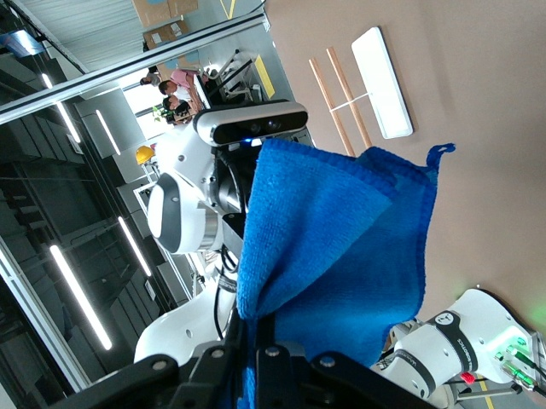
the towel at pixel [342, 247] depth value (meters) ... 0.149
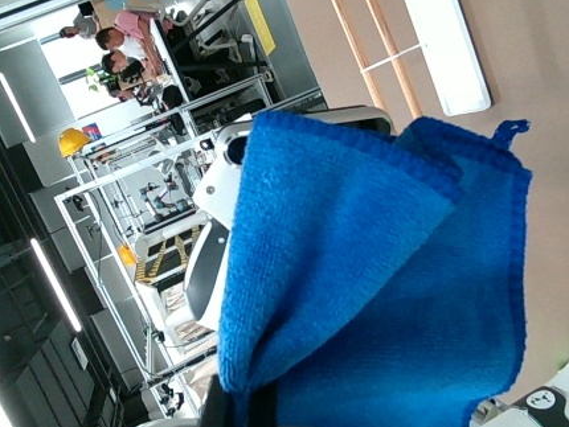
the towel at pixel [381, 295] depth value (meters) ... 0.160
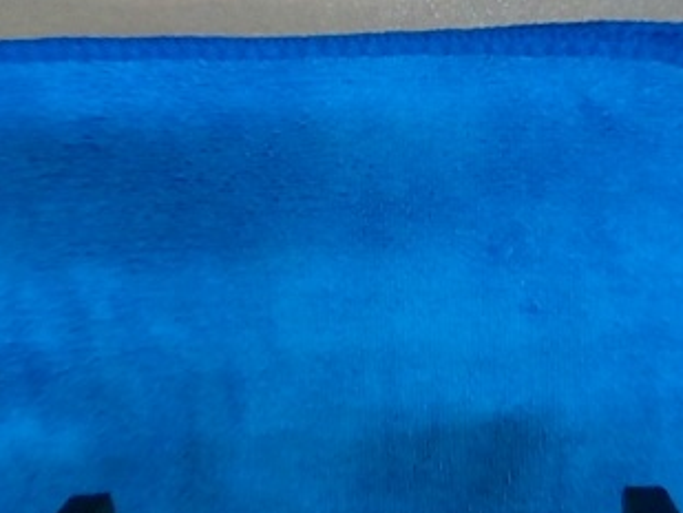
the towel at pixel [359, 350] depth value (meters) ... 0.188
